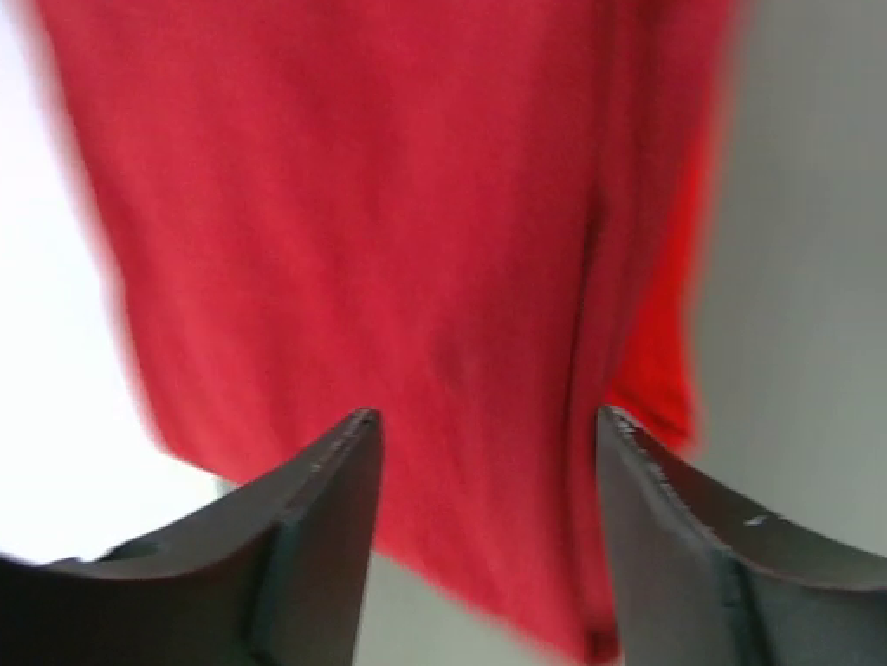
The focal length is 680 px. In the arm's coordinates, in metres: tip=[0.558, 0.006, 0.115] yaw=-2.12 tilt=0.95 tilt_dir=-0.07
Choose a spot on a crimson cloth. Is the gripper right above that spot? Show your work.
Crimson cloth: pixel (390, 158)
Going straight down, the gripper lands at: (559, 402)
Gap right in the image: about -0.057 m
Gap up in the image: about 0.070 m
Image right, in the arm's axes = (cos(yaw), sin(yaw)) = (cos(-2.12), sin(-2.12)) = (-0.522, -0.853)
Image up, in the arm's axes = (-sin(yaw), cos(yaw)) = (0.853, -0.522)
Move = gap right * image right + gap up * image up = -0.057 * (-0.522, -0.853) + 0.070 * (0.853, -0.522) = (0.089, 0.012) m
New position = tip + move = (0.558, 0.006) + (0.089, 0.012) = (0.647, 0.018) m
Distance to move = sqrt(0.089^2 + 0.012^2) = 0.090 m
Lined up (within 0.02 m)? 0.090 >= 0.02, so no
